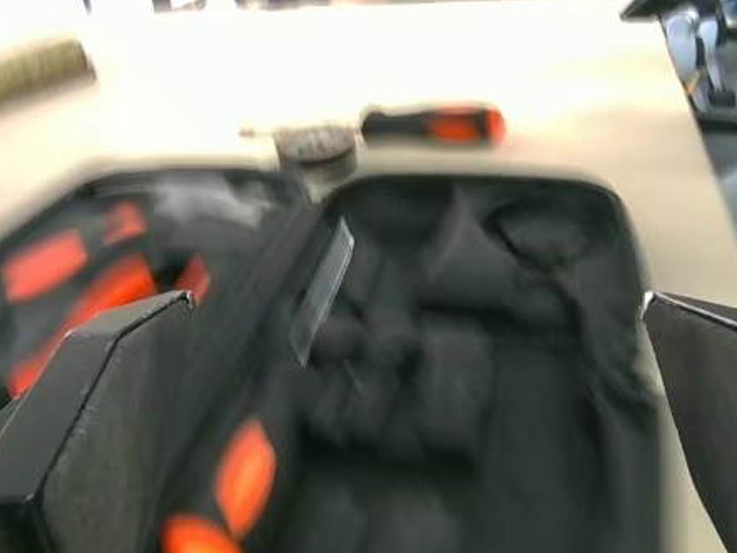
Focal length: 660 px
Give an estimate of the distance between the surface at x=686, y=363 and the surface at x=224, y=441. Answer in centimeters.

The vector from the surface at x=686, y=363 to the surface at x=224, y=441 has a length of 14.8cm.

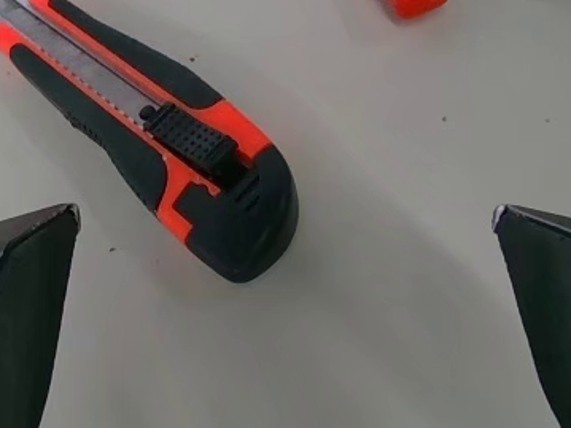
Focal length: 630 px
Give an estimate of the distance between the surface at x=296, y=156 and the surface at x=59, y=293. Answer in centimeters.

The vector from the surface at x=296, y=156 to the surface at x=59, y=293 has a length of 9.8cm.

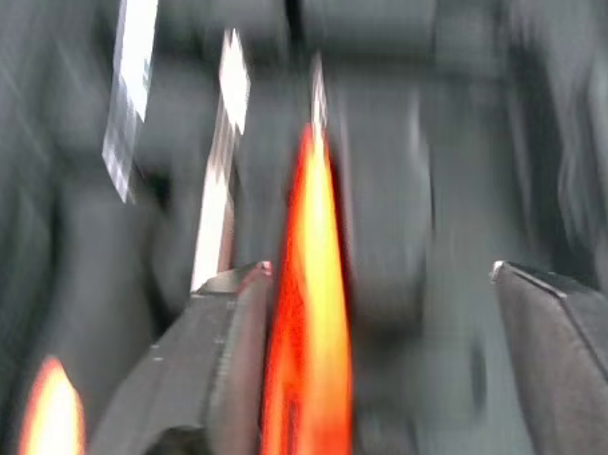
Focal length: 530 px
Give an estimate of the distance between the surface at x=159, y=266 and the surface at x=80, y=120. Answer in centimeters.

The vector from the surface at x=159, y=266 to the surface at x=80, y=120 has a length of 4.0cm.

